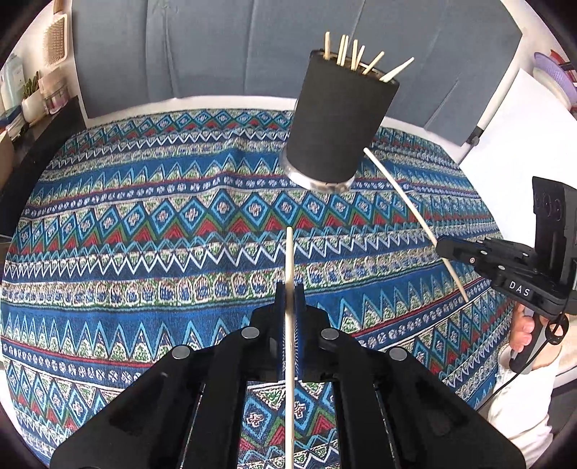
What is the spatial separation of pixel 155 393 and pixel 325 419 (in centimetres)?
16.7

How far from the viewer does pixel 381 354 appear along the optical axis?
0.228 ft

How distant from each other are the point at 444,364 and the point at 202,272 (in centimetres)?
30.0

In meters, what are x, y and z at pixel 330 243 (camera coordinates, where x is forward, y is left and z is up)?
(0.248, -0.049, -0.009)

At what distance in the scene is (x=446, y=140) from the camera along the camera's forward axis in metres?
0.58

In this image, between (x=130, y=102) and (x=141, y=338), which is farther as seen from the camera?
(x=130, y=102)

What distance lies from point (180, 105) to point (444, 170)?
0.64 meters

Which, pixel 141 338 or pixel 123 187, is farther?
pixel 123 187

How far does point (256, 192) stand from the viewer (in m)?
0.27

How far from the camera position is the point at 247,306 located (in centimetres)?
19.2

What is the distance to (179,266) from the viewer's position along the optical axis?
196mm

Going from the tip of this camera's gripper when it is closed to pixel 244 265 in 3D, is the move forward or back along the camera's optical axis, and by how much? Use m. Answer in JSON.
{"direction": "forward", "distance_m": 0.082}

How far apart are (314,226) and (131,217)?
0.711 ft

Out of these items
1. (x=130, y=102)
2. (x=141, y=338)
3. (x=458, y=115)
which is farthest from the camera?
(x=458, y=115)

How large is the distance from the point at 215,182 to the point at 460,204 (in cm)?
48.7

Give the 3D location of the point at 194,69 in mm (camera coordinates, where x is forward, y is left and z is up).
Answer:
(318, 184, 327)

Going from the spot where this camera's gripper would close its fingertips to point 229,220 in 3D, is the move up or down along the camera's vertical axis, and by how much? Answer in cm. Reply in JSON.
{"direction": "up", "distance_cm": 5.0}

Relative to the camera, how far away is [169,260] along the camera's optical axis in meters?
0.20

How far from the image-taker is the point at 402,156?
40.5cm

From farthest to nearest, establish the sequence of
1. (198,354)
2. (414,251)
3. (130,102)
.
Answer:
1. (130,102)
2. (414,251)
3. (198,354)

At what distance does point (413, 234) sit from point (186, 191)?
1.025 ft

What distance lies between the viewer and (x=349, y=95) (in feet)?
0.60

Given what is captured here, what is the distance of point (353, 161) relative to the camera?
0.880 ft

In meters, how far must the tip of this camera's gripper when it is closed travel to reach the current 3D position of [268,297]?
0.07

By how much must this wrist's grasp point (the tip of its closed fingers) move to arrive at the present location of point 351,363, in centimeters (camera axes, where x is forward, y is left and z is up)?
(-6.8, -2.2, -0.8)

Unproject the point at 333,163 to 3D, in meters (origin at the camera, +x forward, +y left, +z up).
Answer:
(0.261, -0.056, 0.089)

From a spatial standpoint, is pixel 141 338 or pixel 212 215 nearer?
pixel 141 338
